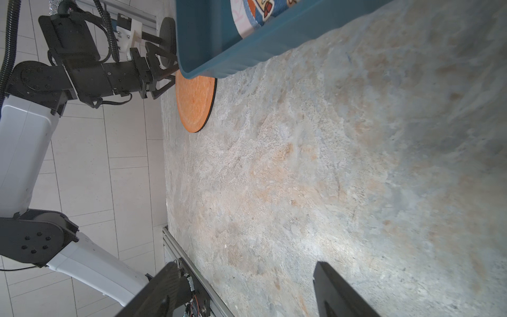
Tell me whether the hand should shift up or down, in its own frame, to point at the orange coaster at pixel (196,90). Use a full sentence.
For pointing at the orange coaster at pixel (196,90), the required vertical shift in the gripper's own frame is up.
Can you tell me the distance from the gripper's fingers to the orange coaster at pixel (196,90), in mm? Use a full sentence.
The Euclidean distance from the gripper fingertips to the orange coaster at pixel (196,90) is 387 millimeters.
